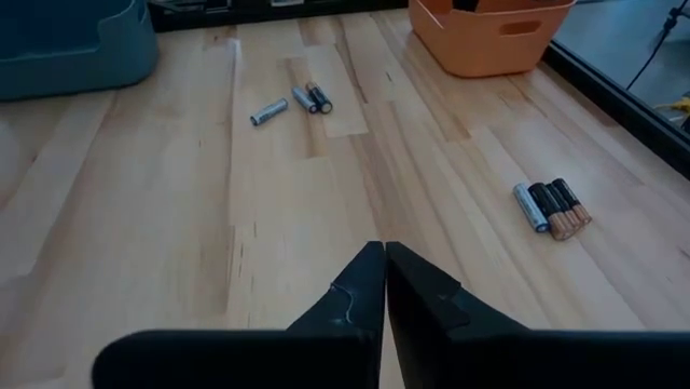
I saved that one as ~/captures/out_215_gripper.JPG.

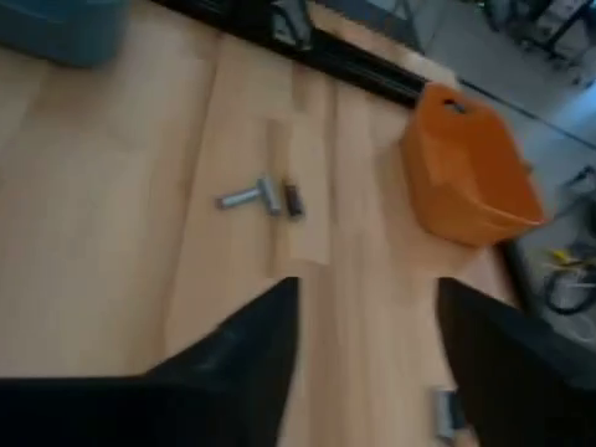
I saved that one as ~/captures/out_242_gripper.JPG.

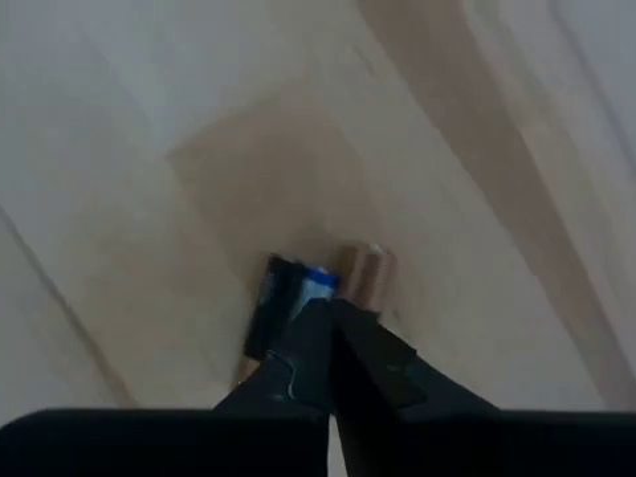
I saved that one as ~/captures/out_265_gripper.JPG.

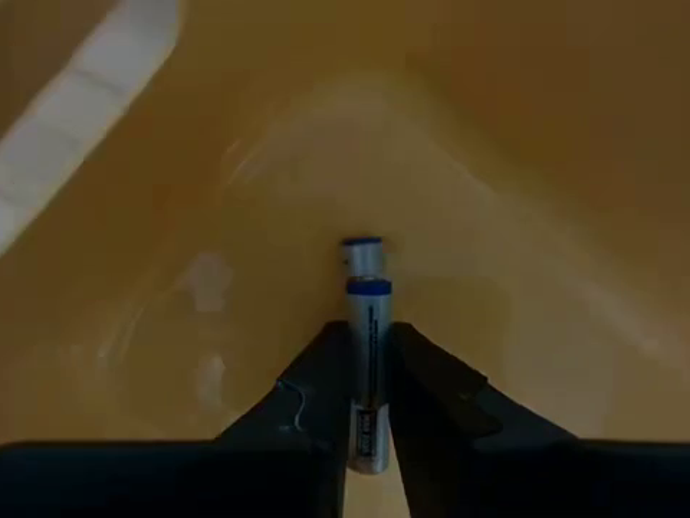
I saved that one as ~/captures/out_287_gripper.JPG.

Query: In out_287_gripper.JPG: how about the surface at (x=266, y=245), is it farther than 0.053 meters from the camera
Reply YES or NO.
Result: YES.
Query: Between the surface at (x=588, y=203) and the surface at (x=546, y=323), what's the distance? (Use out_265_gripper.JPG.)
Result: My estimate is 0.039 meters.
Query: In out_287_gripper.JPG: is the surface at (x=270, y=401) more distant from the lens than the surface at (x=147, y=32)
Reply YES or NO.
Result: NO.
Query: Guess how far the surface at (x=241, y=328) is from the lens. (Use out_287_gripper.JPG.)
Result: I'd say 0.109 meters.
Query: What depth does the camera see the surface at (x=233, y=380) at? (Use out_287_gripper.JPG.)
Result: 0.109 meters from the camera.
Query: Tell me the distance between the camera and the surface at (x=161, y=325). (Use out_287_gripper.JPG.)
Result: The surface at (x=161, y=325) sits about 0.112 meters away.
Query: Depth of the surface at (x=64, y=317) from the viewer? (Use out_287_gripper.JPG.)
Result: About 0.110 meters.
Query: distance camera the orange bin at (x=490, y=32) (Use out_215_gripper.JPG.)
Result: 0.361 meters, roughly.
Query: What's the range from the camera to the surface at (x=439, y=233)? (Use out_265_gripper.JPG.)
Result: 0.131 meters or so.
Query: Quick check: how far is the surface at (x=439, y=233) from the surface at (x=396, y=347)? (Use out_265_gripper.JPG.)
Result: 0.062 meters
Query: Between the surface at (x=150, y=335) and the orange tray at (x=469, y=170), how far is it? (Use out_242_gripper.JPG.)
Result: Just about 0.473 meters.
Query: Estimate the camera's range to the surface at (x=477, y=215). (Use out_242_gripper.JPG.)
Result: Around 0.415 meters.
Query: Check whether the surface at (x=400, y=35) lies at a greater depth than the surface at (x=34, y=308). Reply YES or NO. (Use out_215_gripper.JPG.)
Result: YES.
